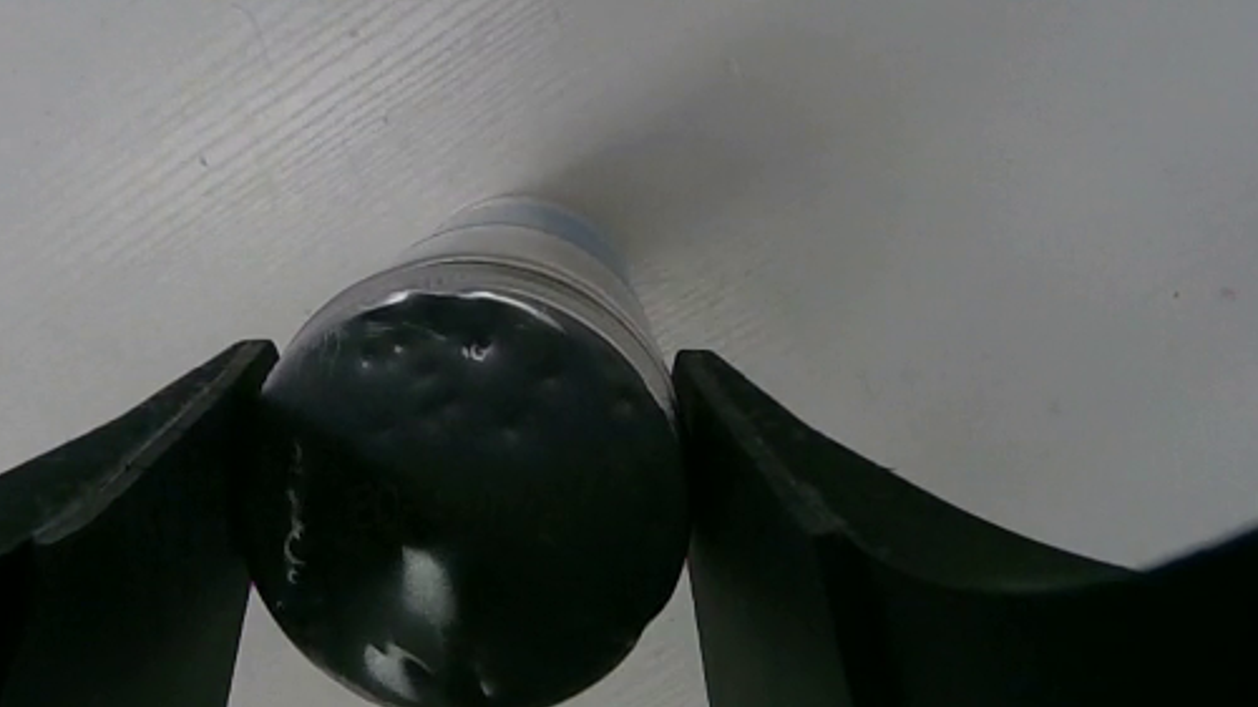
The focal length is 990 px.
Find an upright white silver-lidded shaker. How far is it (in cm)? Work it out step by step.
Position in the image: (474, 517)
Endpoints: (375, 277), (561, 701)
Apparent size = √((561 − 375)² + (701 − 277)²) = 463 px
Actual size ≈ 5.6 cm
Depth = focal length × actual size ÷ apparent size = 990 × 5.6 ÷ 463 = 12.0 cm
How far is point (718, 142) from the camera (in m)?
0.259
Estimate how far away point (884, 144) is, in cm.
25.8
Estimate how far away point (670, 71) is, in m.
0.257
